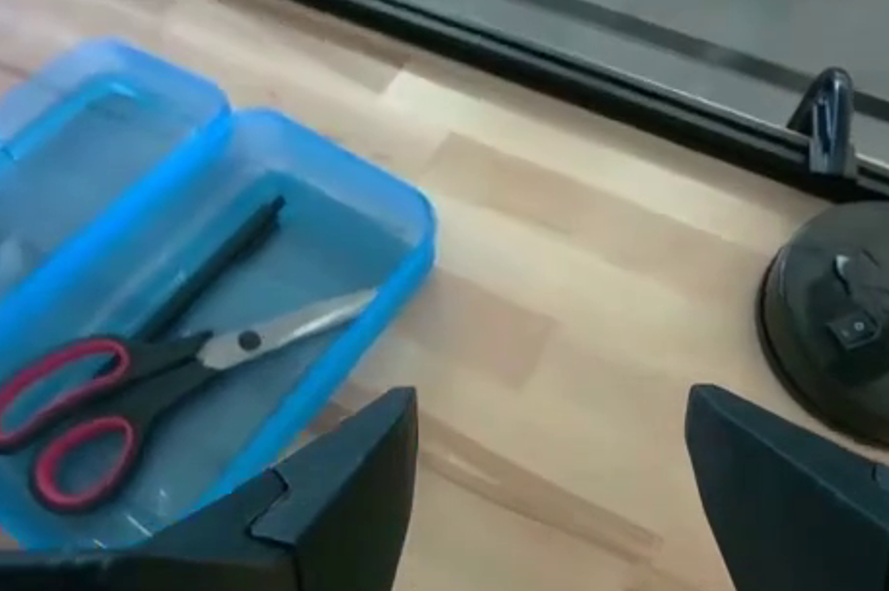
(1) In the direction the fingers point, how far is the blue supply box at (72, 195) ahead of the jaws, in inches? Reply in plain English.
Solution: Measured along the approach axis, the fingertips are short of the blue supply box at (72, 195) by 10.5in.
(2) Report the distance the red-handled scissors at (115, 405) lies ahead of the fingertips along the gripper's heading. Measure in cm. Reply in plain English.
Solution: The red-handled scissors at (115, 405) lies ahead of the gripper tips, along the gripper axis, by 15.3cm.
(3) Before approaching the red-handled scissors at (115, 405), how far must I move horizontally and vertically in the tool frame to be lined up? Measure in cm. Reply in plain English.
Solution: In the end effector's frame, pointing the fingers straight at the red-handled scissors at (115, 405) calls for a shift of 18.7cm to the left and 8.2cm down.
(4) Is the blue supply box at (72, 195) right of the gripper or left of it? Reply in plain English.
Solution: With respect to the fingers, the blue supply box at (72, 195) is located on the left.
